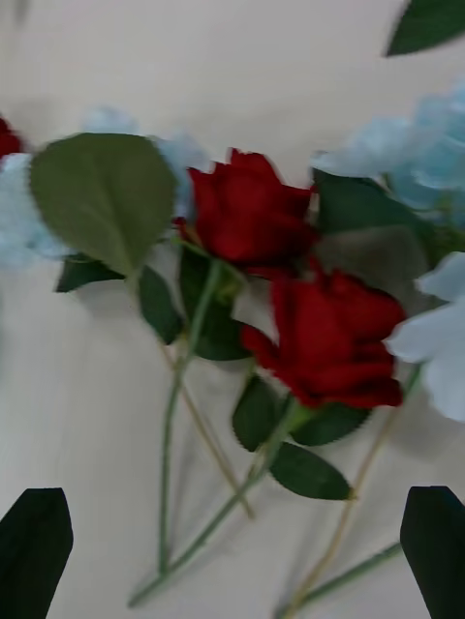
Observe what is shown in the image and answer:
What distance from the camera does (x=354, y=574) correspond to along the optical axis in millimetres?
226

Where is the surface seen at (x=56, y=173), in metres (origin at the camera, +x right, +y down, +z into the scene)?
(-0.097, -0.078, 0.215)

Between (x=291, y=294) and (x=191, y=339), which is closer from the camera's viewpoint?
(x=291, y=294)

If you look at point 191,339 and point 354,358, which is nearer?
point 354,358

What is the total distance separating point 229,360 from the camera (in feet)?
0.86

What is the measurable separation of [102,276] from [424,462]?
0.25 meters

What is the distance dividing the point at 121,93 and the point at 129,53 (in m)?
0.04

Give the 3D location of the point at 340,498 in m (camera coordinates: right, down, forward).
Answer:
(0.070, 0.117, 0.234)

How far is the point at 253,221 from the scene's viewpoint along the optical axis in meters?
0.20

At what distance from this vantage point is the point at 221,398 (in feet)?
0.90

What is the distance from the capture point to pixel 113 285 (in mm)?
325

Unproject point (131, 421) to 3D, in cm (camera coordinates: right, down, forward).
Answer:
(-7.9, 9.0, 31.0)

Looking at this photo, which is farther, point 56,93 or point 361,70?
point 56,93

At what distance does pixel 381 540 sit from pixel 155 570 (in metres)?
0.18

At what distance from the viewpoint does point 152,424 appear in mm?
301

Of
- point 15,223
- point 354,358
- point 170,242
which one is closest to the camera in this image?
point 354,358

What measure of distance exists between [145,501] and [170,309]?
161 mm

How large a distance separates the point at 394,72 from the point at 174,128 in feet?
0.53

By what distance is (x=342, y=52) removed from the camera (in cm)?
24.6

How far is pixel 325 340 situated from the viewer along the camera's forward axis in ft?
0.60

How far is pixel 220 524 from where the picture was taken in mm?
271

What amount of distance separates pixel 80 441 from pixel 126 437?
5.3 cm

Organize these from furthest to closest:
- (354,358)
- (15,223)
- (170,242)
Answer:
(170,242)
(15,223)
(354,358)
